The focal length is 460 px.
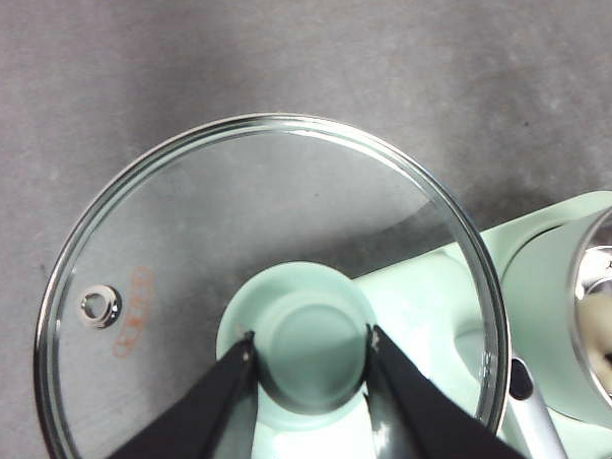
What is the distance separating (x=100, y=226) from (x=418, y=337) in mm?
228

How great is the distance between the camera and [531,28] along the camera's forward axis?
1.572 ft

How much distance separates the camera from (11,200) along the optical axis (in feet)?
1.261

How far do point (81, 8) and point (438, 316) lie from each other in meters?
0.410

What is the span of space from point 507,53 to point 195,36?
0.310 metres

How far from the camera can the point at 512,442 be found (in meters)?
0.283

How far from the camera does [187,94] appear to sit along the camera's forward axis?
42.1 centimetres

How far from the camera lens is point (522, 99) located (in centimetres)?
46.0

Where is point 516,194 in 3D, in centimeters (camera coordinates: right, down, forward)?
(20.0, -3.3, 43.8)

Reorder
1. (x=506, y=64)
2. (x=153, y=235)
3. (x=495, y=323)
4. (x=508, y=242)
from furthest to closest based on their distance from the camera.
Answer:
(x=506, y=64)
(x=153, y=235)
(x=508, y=242)
(x=495, y=323)

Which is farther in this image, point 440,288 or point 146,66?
point 146,66

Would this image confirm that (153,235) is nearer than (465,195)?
Yes

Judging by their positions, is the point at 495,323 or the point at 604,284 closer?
the point at 495,323

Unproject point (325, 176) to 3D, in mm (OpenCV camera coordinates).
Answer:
(18, -48, 418)

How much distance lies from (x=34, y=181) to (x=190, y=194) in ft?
0.418

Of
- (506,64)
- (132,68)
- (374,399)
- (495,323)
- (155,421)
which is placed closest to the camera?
(155,421)

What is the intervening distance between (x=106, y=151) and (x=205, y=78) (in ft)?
0.361

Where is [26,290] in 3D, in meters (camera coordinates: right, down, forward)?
(-0.222, 0.049, 0.371)

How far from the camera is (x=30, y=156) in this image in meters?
0.394

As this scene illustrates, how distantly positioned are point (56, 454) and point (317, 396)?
8.7 centimetres

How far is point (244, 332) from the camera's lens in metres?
0.120

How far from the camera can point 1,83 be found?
40.4cm

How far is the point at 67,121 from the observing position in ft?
1.324
